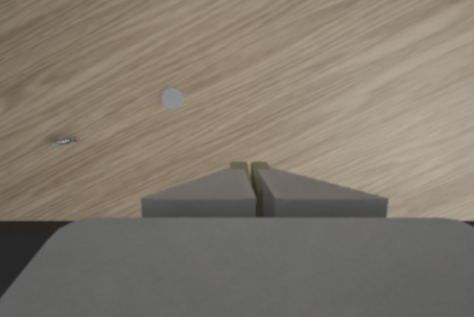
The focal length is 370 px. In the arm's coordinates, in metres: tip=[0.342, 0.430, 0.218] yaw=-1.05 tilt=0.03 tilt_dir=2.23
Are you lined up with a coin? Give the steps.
Coin: at (172, 98)
Where the gripper would land: (236, 80)
Error right in the image ≈ -0.062 m
Error up in the image ≈ -0.018 m
Image right, in the arm's axes = (cos(yaw), sin(yaw)) = (cos(-1.05), sin(-1.05)) = (0.498, -0.867)
Image up, in the arm's axes = (-sin(yaw), cos(yaw)) = (0.867, 0.498)
Move = error right · image right + error up · image up = -0.062 · (0.498, -0.867) + (-0.018) · (0.867, 0.498) = (-0.046, 0.045) m
Goal = tip + move = (0.342, 0.430) + (-0.046, 0.045) = (0.296, 0.475) m
Distance to move = √((-0.046)² + 0.045²) = 0.064 m
Lined up (within 0.02 m)? 0.064 ≥ 0.02, so no
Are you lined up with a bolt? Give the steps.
Bolt: at (62, 142)
Where the gripper would land: (236, 80)
Error right in the image ≈ -0.173 m
Error up in the image ≈ -0.063 m
Image right, in the arm's axes = (cos(yaw), sin(yaw)) = (cos(-1.05), sin(-1.05)) = (0.498, -0.867)
Image up, in the arm's axes = (-sin(yaw), cos(yaw)) = (0.867, 0.498)
Move = error right · image right + error up · image up = -0.173 · (0.498, -0.867) + (-0.063) · (0.867, 0.498) = (-0.141, 0.119) m
Goal = tip + move = (0.342, 0.430) + (-0.141, 0.119) = (0.201, 0.549) m
Distance to move = √((-0.141)² + 0.119²) = 0.185 m
Lined up (within 0.02 m)? 0.185 ≥ 0.02, so no
